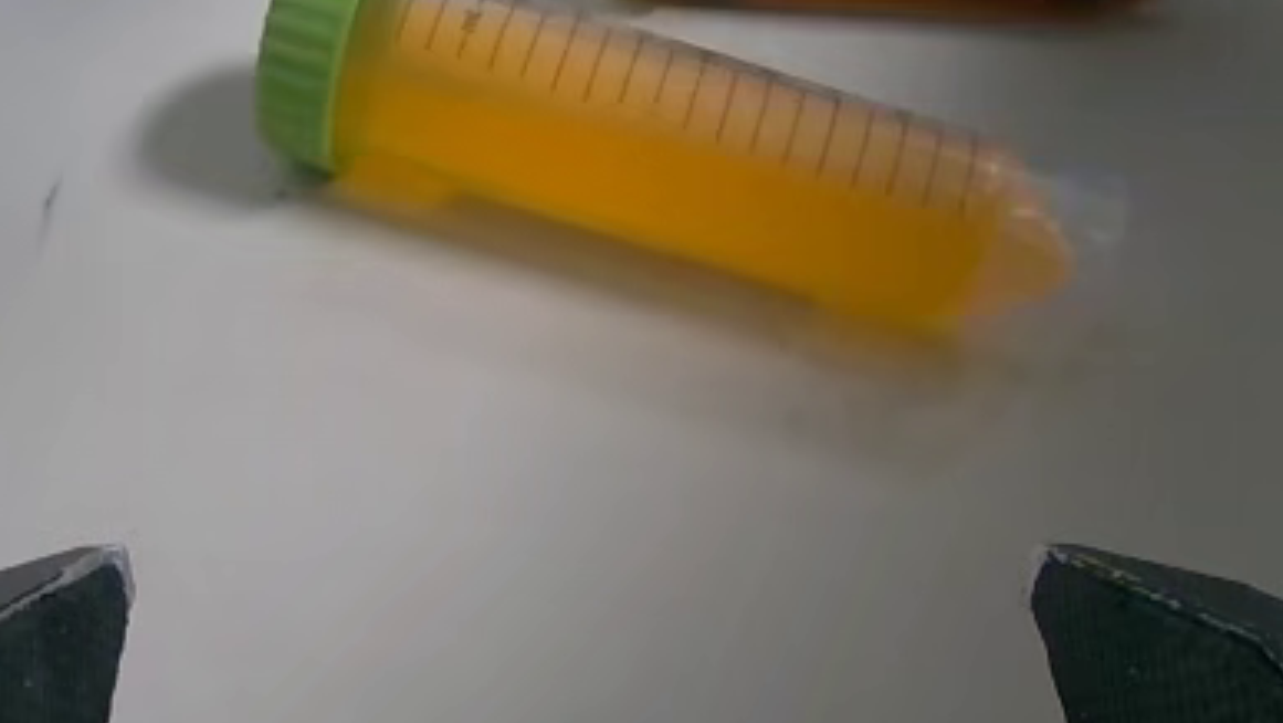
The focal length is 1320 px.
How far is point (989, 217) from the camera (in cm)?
17.1
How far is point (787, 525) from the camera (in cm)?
16.1
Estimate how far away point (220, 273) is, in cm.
17.9
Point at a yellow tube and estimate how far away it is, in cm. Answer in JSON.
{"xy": [406, 67], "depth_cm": 17.8}
